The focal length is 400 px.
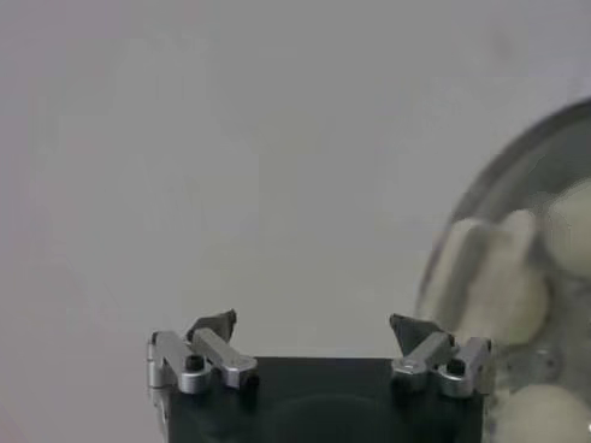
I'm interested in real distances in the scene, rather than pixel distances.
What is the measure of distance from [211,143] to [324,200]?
7.25 inches

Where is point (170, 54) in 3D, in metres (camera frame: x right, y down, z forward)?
(-0.174, -0.232, 0.552)

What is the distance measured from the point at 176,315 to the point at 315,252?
0.769 feet

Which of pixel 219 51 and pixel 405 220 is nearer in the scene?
pixel 219 51

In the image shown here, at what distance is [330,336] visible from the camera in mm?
620

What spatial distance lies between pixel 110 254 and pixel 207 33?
1.140 feet

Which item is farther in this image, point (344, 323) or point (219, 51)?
point (344, 323)

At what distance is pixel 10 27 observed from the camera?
1.751 ft

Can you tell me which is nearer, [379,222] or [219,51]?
[219,51]

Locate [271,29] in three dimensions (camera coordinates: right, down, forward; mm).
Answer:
(-33, -266, 548)

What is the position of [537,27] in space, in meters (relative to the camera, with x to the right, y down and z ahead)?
(0.349, -0.280, 0.563)

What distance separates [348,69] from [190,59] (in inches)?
8.73

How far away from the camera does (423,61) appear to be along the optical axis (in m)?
0.564

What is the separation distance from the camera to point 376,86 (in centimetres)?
56.5

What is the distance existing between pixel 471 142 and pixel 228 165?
0.361m

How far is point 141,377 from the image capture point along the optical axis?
61.2 centimetres

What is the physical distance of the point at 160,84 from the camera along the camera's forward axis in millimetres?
558

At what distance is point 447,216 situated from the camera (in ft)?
1.976

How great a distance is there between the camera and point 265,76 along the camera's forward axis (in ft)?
1.828

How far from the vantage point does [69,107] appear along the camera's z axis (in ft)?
1.825

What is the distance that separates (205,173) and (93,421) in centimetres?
43.1
